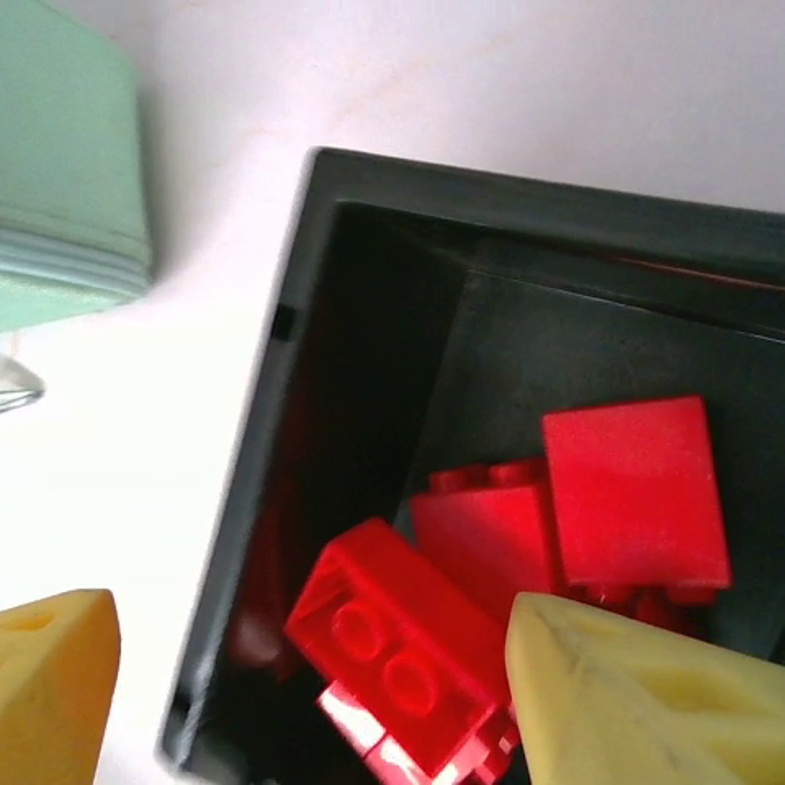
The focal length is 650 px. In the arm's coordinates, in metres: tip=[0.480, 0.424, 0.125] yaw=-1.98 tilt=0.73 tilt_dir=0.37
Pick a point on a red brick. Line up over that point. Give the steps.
Red brick: at (414, 656)
Where the gripper would land: (466, 540)
Gap right in the image ≈ -0.005 m
Gap up in the image ≈ -0.023 m
Image right, in the arm's axes = (cos(yaw), sin(yaw)) = (cos(-1.98), sin(-1.98)) = (-0.398, -0.917)
Image up, in the arm's axes = (-sin(yaw), cos(yaw)) = (0.917, -0.398)
Move = gap right × image right + gap up × image up = -0.005 × (-0.398, -0.917) + (-0.023) × (0.917, -0.398) = (-0.019, 0.014) m
Target = tip + move = (0.480, 0.424) + (-0.019, 0.014) = (0.461, 0.438) m
Distance to move = √((-0.019)² + 0.014²) = 0.024 m
Already lined up (within 0.02 m)? 0.024 ≥ 0.02, so no
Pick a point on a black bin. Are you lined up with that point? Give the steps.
Black bin: at (277, 493)
Where the gripper would land: (466, 540)
Gap right in the image ≈ -0.031 m
Gap up in the image ≈ 0.013 m
Image right, in the arm's axes = (cos(yaw), sin(yaw)) = (cos(-1.98), sin(-1.98)) = (-0.398, -0.917)
Image up, in the arm's axes = (-sin(yaw), cos(yaw)) = (0.917, -0.398)
Move = gap right × image right + gap up × image up = -0.031 × (-0.398, -0.917) + 0.013 × (0.917, -0.398) = (0.024, 0.023) m
Target = tip + move = (0.480, 0.424) + (0.024, 0.023) = (0.504, 0.447) m
Distance to move = √(0.024² + 0.023²) = 0.033 m
Lined up (within 0.02 m)? 0.033 ≥ 0.02, so no
